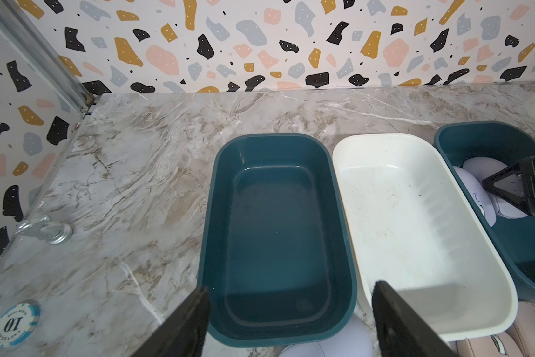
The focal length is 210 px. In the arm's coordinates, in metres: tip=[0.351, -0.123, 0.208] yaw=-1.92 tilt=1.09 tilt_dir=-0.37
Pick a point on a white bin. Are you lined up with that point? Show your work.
White bin: pixel (423, 246)
Going straight down, the gripper lands at: (280, 322)
Offset right in the picture ≈ 0.202 m
Offset up in the picture ≈ 0.085 m
Picture right, in the arm's axes = (cos(yaw), sin(yaw)) = (cos(-1.92), sin(-1.92)) = (-0.342, -0.940)
Picture up, in the arm's axes = (-sin(yaw), cos(yaw)) = (0.940, -0.342)
Move = offset right × picture right + offset up × picture up = 0.202 × (-0.342, -0.940) + 0.085 × (0.940, -0.342) = (0.011, -0.219) m
New position = tip + move = (0.351, -0.123) + (0.011, -0.219) = (0.362, -0.342) m
Length of the move = √(0.011² + (-0.219)²) = 0.219 m
Lined up (within 0.02 m)? 0.219 ≥ 0.02, so no
